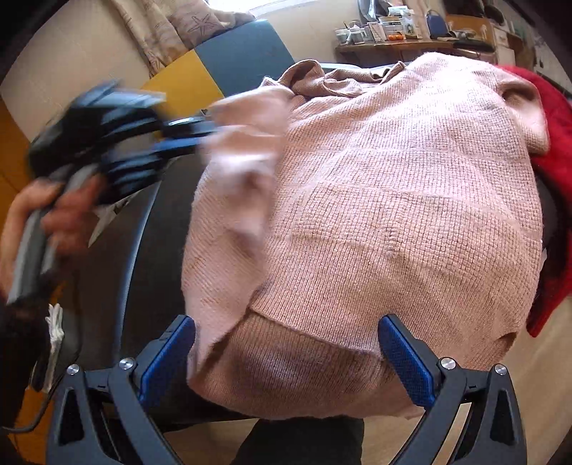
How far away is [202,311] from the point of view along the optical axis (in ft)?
0.405

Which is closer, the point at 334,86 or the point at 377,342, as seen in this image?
the point at 377,342

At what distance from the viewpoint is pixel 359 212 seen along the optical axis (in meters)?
0.128

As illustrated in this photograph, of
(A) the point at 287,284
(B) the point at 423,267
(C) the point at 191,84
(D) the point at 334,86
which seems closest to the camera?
(B) the point at 423,267

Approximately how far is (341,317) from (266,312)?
0.135 feet

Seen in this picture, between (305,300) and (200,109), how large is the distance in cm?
102.3

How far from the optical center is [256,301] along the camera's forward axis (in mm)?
124

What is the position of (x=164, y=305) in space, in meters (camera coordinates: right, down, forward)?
(-0.118, 0.053, 0.192)

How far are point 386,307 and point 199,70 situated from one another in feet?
3.605

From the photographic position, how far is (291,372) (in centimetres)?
10.9

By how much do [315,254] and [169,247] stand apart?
7.60 inches

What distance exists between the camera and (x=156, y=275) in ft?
0.728

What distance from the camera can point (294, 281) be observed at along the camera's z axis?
126 millimetres

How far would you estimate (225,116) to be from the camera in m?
0.163

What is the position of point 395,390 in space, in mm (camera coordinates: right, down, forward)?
(63, 78, 96)

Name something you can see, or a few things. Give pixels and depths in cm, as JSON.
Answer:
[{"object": "pink sweater", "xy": [393, 222], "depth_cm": 11.4}]

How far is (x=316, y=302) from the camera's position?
11.6cm
